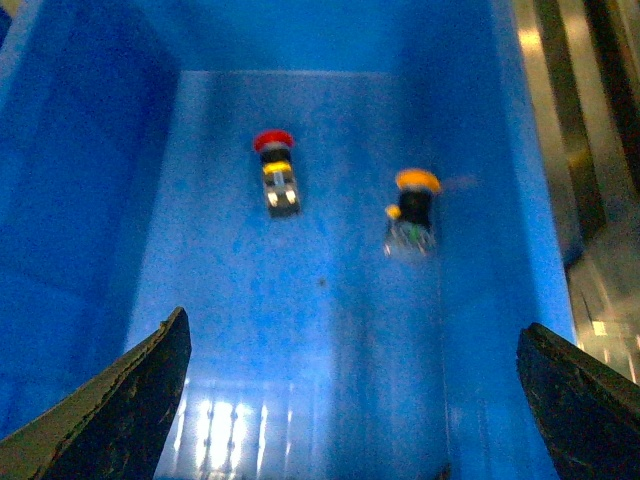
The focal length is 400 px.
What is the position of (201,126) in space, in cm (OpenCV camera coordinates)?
(-12.8, -12.7, 42.7)

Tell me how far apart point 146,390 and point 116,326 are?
0.958ft

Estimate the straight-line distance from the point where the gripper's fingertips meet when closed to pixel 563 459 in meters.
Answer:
0.05

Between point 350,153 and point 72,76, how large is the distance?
0.812ft

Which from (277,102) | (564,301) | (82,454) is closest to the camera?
(82,454)

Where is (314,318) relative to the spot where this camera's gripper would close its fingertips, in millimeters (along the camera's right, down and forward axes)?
(-13, 40, 240)

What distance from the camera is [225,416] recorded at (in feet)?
1.00

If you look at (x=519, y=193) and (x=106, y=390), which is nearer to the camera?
(x=106, y=390)

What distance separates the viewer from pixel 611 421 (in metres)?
0.07

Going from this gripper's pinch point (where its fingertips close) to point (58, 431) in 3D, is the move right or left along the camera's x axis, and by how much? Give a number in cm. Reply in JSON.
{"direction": "left", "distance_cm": 4.9}

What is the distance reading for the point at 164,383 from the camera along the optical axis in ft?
0.28

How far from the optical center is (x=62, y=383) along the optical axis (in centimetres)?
28.6

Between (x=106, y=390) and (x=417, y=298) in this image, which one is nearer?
(x=106, y=390)

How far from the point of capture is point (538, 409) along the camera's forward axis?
0.09m

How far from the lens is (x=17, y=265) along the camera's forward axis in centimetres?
24.9

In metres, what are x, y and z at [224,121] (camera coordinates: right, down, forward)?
(-0.104, -0.134, 0.430)

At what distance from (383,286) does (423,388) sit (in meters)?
0.09

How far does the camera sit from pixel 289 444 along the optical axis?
0.30 m

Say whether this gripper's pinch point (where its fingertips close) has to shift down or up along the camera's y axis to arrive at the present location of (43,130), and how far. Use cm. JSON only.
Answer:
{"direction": "up", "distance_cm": 10.1}

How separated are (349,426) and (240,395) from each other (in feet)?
0.29

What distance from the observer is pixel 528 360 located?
0.10m

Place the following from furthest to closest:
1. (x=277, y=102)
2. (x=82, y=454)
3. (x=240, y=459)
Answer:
(x=277, y=102) > (x=240, y=459) > (x=82, y=454)

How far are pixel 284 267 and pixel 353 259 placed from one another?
63 mm

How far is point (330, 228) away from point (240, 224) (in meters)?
0.09

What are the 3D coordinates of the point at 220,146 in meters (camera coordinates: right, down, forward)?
(-0.105, -0.103, 0.416)

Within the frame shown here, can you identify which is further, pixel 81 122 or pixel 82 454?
pixel 81 122

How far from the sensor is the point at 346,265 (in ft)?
1.18
